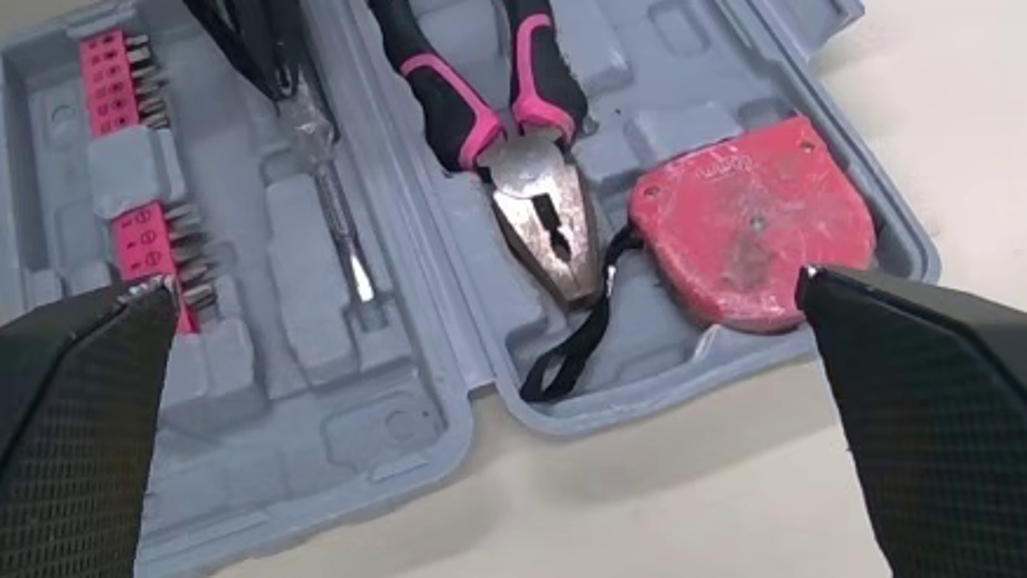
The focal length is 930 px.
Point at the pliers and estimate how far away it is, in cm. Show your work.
Pixel: (544, 210)
Opposite edges: (428, 141), (580, 85)
Span in pixels = √((580 - 428)² + (141 - 85)²) = 162 px
True span ≈ 5.0 cm
Distance from the camera = focal length × true span / span in pixels = 930 × 5.0 / 162 = 28.7 cm
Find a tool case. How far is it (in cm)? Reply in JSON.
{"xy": [309, 421], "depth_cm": 24.9}
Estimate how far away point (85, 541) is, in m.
0.07
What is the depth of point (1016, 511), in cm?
6.5
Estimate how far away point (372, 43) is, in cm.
30.3
